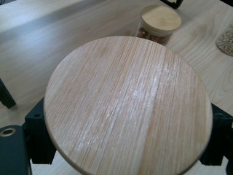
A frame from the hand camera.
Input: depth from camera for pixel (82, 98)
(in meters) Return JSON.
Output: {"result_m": 0.073}
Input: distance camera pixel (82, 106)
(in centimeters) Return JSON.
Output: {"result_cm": 7.1}
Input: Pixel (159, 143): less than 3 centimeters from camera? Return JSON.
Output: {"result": false}
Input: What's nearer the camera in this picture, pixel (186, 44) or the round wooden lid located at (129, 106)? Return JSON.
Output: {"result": "round wooden lid located at (129, 106)"}
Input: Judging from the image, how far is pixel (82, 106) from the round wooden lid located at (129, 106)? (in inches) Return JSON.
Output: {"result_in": 0.8}
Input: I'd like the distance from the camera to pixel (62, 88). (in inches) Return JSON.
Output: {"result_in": 3.0}
